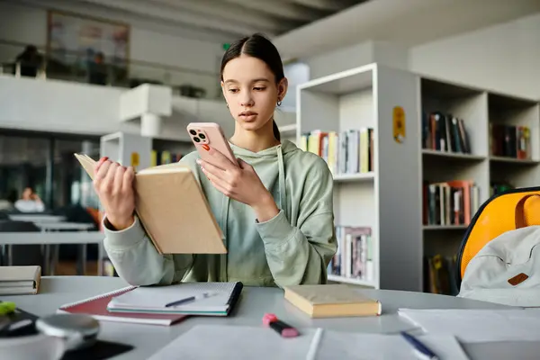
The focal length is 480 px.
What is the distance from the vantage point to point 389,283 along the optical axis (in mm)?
2814

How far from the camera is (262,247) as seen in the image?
1153 millimetres

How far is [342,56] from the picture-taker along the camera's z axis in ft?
26.2

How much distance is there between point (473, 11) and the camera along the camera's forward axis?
5.98 meters

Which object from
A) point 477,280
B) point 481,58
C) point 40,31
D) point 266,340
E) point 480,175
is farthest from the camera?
point 40,31

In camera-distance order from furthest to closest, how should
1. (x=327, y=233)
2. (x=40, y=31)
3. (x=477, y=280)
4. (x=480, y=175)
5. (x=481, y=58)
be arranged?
(x=40, y=31), (x=481, y=58), (x=480, y=175), (x=477, y=280), (x=327, y=233)

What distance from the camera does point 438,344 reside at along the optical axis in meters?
0.66

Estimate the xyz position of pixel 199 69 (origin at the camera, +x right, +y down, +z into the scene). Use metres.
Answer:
(-1.33, -2.08, 9.07)

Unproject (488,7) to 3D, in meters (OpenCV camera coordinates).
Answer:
(2.65, -2.10, 5.85)

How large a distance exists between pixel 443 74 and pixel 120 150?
4.64m

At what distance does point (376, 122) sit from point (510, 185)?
6.16 ft

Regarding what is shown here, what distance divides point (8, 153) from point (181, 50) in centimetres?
359

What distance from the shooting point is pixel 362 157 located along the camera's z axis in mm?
2916

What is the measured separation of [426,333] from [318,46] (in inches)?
305

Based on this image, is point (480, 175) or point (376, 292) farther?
point (480, 175)

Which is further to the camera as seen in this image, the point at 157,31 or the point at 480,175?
the point at 157,31

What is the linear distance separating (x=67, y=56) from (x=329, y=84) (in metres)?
5.22

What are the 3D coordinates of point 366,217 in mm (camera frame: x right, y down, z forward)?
(642, 248, 3191)

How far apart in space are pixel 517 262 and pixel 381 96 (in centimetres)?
164

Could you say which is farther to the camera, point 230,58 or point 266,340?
point 230,58

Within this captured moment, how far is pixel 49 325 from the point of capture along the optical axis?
0.60 meters

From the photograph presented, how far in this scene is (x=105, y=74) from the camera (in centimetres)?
726

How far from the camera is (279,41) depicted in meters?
8.02
